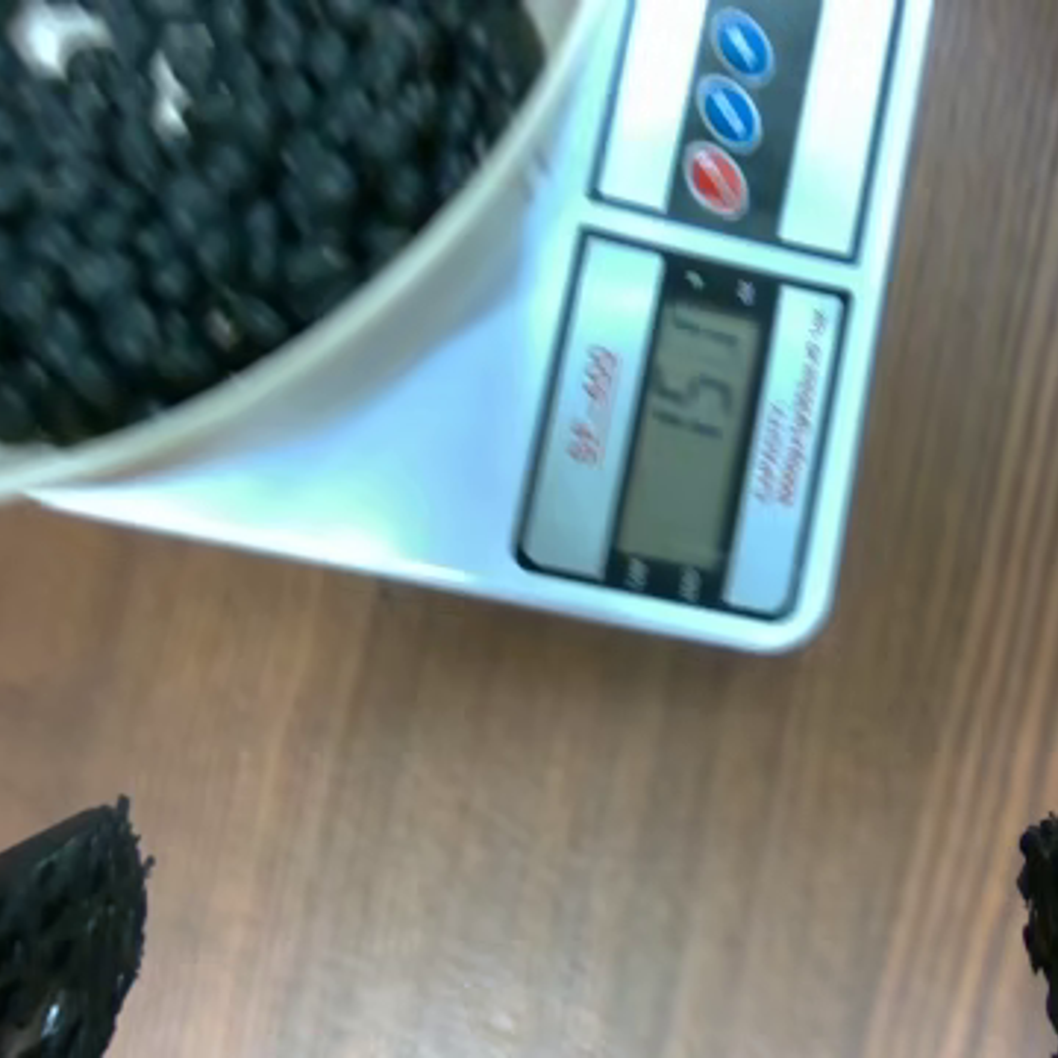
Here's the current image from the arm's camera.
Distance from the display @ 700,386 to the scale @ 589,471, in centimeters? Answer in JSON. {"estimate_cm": 3}
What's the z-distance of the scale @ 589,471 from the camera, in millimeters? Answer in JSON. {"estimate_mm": 183}
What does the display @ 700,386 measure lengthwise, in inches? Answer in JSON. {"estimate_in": 2}
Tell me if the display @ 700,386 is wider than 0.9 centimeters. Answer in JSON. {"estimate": true}
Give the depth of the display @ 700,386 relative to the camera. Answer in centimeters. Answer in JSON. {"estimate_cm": 19}
